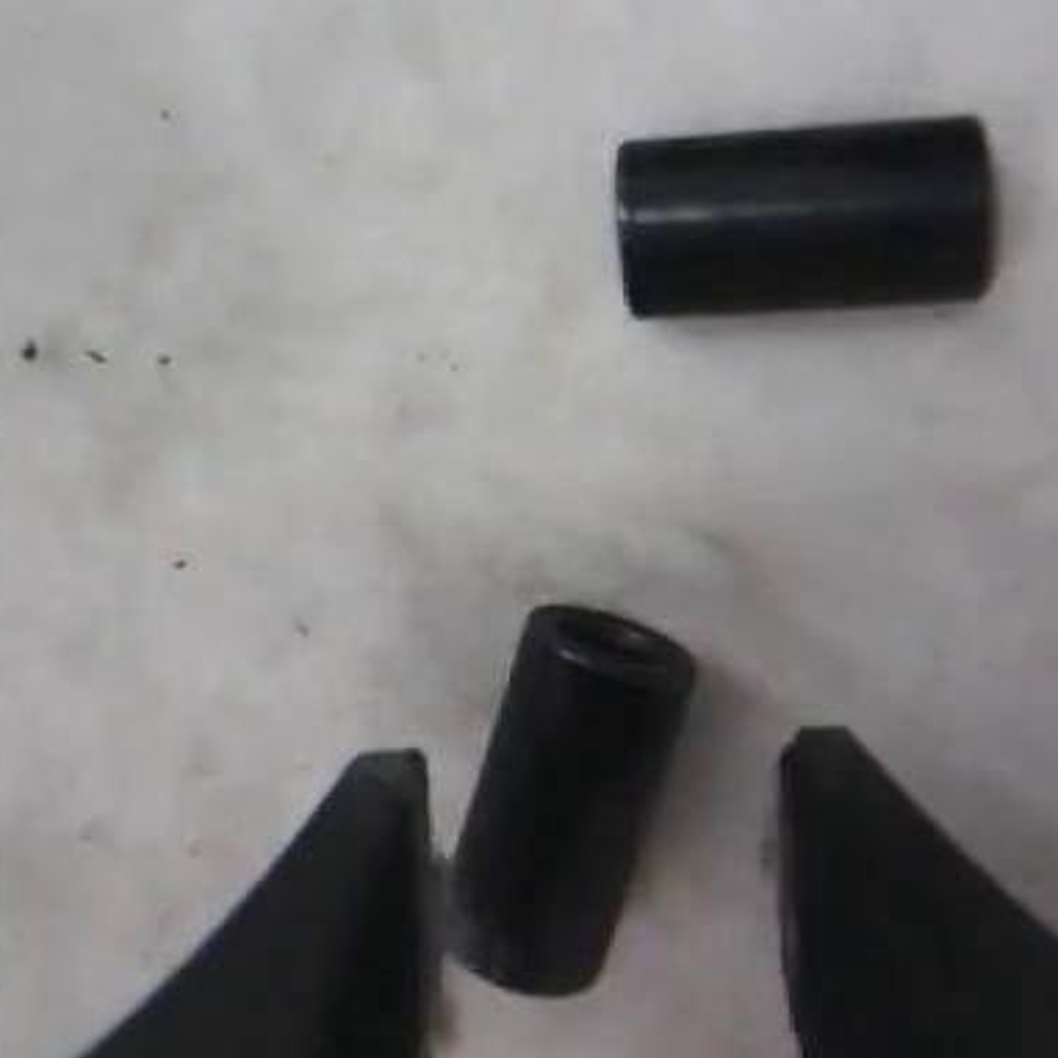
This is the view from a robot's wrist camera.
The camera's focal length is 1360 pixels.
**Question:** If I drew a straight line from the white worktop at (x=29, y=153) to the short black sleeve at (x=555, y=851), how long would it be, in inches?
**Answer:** 3.3

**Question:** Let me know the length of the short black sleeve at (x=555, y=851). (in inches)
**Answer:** 1.4

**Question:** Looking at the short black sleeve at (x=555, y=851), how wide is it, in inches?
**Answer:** 0.7

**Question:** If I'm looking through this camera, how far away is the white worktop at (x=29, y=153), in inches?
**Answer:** 5.3

